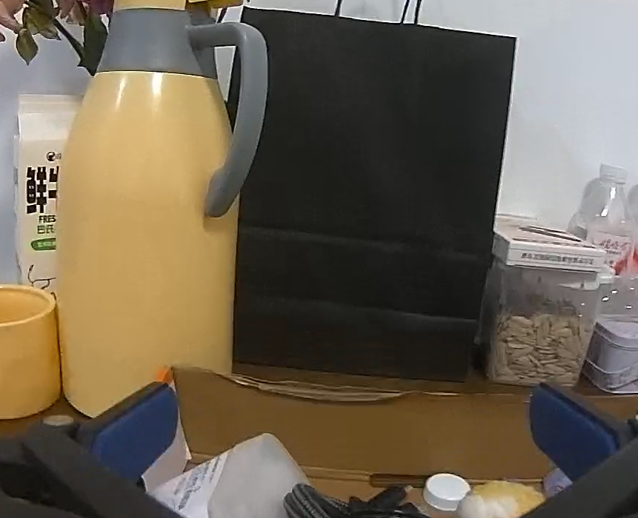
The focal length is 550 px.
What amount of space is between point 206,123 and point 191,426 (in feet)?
0.647

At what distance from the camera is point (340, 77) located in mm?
470

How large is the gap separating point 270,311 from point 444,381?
0.177 meters

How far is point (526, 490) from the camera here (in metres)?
0.242

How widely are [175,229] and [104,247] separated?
0.163 feet

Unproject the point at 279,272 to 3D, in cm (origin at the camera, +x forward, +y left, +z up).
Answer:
(50.1, 3.6, -1.2)

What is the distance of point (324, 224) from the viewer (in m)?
0.494

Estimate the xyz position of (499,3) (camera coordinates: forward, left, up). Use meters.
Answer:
(0.542, -0.197, 0.284)

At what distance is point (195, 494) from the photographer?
0.688 feet

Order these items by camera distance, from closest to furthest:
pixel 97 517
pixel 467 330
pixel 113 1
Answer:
pixel 97 517
pixel 113 1
pixel 467 330

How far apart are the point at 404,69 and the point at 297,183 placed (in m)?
0.140

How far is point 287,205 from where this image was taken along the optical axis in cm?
49.3

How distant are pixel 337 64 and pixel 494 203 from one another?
0.611 ft

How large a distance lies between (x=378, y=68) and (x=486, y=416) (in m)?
0.305

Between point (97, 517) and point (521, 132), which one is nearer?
point (97, 517)

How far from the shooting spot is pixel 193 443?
1.112ft

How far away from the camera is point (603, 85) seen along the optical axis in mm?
558

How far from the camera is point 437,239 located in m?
0.487

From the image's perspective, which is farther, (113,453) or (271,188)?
(271,188)

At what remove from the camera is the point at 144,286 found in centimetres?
35.4

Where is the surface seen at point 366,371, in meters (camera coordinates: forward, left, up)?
(0.511, -0.044, -0.106)

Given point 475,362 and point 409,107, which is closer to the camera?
point 409,107

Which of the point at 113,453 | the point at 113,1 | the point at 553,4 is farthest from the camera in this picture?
the point at 553,4
